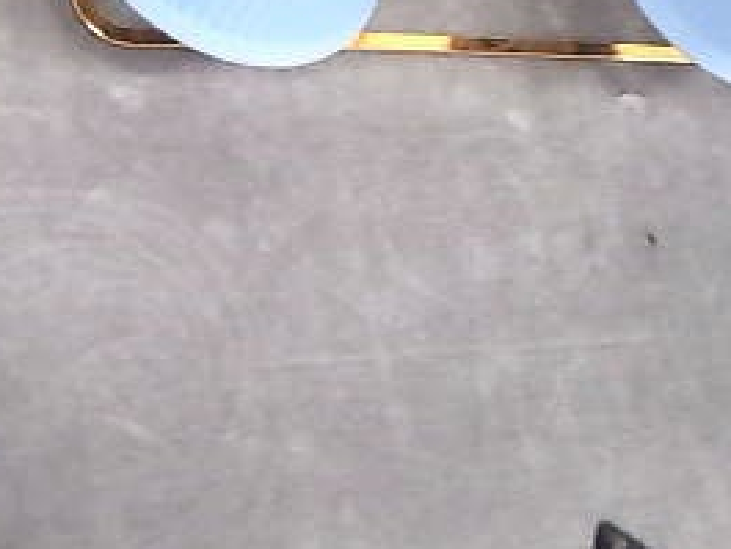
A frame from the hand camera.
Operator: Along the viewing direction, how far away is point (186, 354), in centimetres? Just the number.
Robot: 31
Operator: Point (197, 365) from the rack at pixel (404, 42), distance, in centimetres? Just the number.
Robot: 13
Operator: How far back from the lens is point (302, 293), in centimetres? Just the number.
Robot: 33
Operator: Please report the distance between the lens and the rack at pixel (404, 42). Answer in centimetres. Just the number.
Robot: 38
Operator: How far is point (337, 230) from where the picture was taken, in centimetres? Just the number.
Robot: 34
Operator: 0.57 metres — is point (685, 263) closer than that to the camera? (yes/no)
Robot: Yes
